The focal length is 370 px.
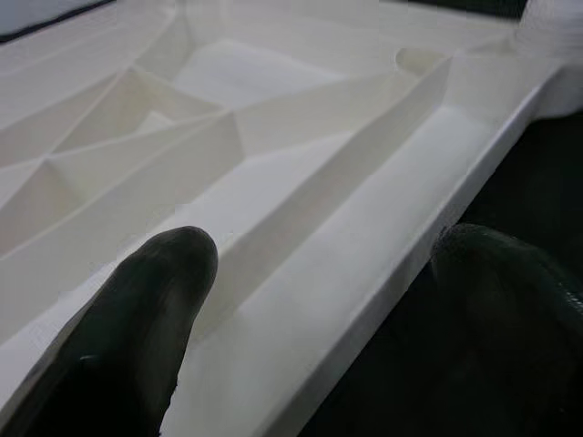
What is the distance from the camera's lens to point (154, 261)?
0.239 feet

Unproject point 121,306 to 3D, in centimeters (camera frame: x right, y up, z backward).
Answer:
(-2.9, -1.5, -6.1)

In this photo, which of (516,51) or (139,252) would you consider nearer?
(139,252)

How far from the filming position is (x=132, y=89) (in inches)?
8.60

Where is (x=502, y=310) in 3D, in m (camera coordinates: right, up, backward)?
(0.042, -0.019, -0.074)

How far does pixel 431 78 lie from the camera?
195 millimetres

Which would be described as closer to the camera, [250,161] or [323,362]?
[323,362]

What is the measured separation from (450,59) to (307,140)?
9.0 centimetres

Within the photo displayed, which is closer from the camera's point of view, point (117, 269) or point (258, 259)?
point (117, 269)

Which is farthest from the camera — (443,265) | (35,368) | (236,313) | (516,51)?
(516,51)

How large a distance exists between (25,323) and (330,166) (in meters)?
0.14

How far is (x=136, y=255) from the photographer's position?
0.07m

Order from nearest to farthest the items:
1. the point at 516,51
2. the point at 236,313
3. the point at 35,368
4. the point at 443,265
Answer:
the point at 35,368 → the point at 443,265 → the point at 236,313 → the point at 516,51

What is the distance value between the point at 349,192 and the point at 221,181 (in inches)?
2.53

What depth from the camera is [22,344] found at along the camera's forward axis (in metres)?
0.14

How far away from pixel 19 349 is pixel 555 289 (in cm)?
16.7

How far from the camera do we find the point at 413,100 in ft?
0.63

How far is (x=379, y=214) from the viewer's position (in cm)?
16.6

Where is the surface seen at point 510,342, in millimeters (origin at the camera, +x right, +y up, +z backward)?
(42, -25, -72)

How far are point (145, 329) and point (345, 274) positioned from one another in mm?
96

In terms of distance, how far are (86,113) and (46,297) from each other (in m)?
0.11

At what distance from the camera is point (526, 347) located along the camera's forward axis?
0.07 m

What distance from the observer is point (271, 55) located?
272mm
